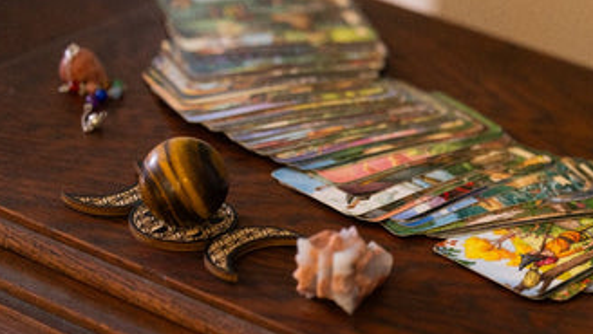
Edge to edge, the tiger's eye sphere at (183, 181) spans 4.0 cm.
The longest visible dimension of the metal crescent moon stand is 11.0 cm.
The tiger's eye sphere at (183, 181) appears at a camera distance of 88.0 cm.
The breadth of the pink conch shell is about 4.0 cm.
Looking through the camera, the metal crescent moon stand is about 89.3 cm away.
